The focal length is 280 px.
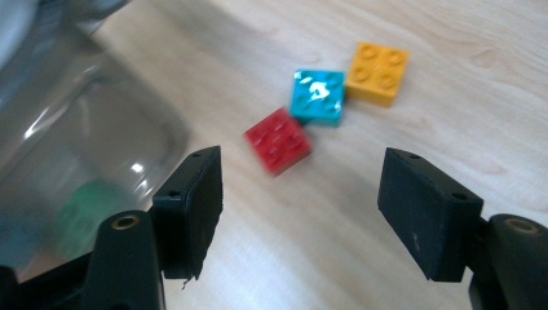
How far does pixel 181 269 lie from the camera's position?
0.240ft

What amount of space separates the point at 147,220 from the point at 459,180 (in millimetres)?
173

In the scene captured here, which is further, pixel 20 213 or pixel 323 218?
pixel 20 213

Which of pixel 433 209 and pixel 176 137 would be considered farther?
pixel 176 137

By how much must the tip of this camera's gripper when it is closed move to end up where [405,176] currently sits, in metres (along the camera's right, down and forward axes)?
(0.032, 0.000, -0.025)

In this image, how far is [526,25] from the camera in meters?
0.181

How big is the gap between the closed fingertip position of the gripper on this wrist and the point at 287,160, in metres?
0.060

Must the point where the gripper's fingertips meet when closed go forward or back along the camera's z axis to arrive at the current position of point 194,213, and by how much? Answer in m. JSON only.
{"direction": "back", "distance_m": 0.038}

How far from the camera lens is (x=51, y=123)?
23.3 cm

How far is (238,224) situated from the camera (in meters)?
0.186

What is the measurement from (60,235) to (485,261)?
21.9 cm

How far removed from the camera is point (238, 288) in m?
0.177

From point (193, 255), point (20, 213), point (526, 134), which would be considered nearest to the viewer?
point (193, 255)

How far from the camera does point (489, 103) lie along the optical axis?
0.570 feet

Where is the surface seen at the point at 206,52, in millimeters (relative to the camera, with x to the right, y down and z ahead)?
(-53, -81, 222)

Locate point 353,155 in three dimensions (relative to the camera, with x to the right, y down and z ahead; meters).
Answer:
(0.052, 0.001, 0.182)

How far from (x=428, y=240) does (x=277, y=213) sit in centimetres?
11.5

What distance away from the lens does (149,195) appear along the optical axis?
0.202 metres

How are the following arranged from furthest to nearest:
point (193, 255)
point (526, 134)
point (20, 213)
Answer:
point (20, 213), point (526, 134), point (193, 255)

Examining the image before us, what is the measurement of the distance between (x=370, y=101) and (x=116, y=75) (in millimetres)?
202

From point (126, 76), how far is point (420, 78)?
0.736 feet

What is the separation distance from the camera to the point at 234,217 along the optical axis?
0.188m

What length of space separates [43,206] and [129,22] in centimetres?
16.6

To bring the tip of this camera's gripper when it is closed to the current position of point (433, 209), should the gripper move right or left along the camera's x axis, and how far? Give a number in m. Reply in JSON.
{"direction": "right", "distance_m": 0.033}

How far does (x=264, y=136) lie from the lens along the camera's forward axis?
0.578ft

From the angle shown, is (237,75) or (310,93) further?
(237,75)

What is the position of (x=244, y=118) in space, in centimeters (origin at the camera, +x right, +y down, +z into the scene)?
(-2.1, -2.6, 20.3)
